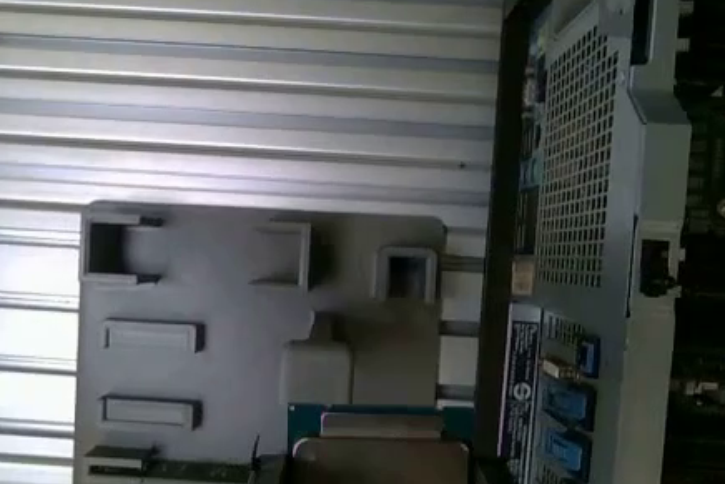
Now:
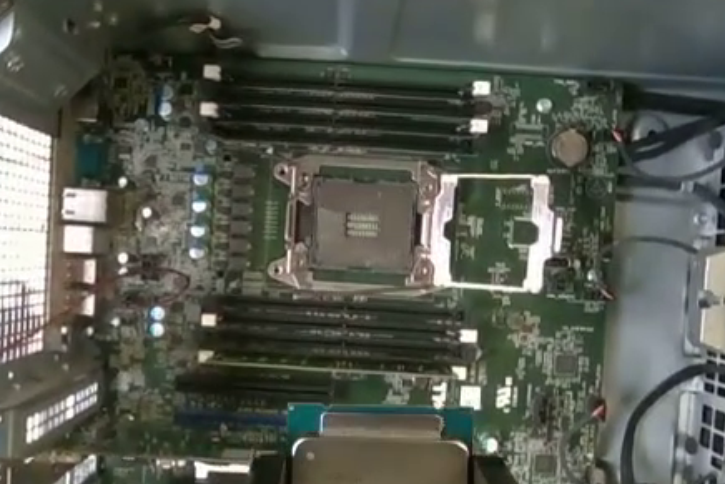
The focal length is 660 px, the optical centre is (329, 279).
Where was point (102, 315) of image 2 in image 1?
hidden
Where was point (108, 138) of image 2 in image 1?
hidden
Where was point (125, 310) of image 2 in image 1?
hidden
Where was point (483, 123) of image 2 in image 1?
out of view
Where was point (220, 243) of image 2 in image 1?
hidden
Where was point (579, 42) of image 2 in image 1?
out of view
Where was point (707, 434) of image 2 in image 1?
out of view
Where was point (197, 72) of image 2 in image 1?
hidden
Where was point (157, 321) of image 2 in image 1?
hidden
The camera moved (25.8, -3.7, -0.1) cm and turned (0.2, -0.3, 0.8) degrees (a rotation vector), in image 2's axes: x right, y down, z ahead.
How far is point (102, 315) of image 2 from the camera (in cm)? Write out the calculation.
In image 1: hidden, so can't triangulate
Estimated depth ≈ 37.3 cm
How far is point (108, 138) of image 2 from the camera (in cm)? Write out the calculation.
In image 1: hidden, so can't triangulate
Estimated depth ≈ 37.2 cm
